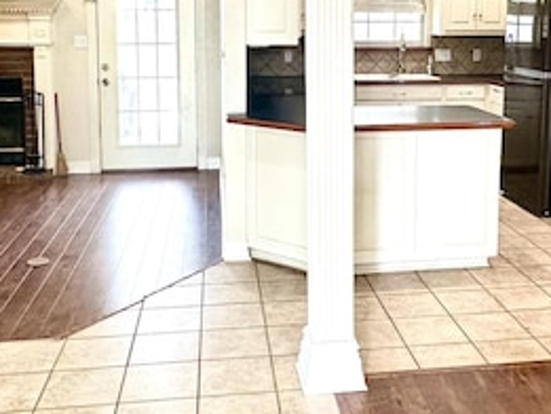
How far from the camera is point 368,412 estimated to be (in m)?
2.65

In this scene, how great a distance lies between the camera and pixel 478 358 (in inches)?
118

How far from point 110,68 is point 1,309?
336 centimetres

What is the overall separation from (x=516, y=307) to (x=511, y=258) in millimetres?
710

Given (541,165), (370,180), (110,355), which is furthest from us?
(541,165)

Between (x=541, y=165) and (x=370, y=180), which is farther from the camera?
(x=541, y=165)

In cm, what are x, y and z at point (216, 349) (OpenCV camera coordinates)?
(-25, 61, 315)

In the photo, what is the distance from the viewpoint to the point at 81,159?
21.9 feet

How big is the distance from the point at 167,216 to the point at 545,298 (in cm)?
283

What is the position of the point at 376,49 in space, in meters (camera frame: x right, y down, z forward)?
(1.02, -1.58, 6.36)

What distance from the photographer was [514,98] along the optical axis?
16.3 feet

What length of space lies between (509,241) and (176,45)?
3.73 metres

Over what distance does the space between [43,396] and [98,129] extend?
13.5 ft

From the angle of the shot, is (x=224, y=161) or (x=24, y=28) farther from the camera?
(x=24, y=28)

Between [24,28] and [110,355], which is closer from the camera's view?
[110,355]

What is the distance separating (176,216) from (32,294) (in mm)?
1521

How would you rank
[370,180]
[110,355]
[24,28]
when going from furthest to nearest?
[24,28] → [370,180] → [110,355]

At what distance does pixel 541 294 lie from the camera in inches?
141

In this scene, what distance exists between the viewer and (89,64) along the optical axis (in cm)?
641

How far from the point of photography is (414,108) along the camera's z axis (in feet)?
13.9

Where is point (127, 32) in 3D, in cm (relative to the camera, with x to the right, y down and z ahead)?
(-144, -173, 636)

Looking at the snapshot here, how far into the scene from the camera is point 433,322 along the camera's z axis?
10.9ft

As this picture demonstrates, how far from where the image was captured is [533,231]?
15.0 ft
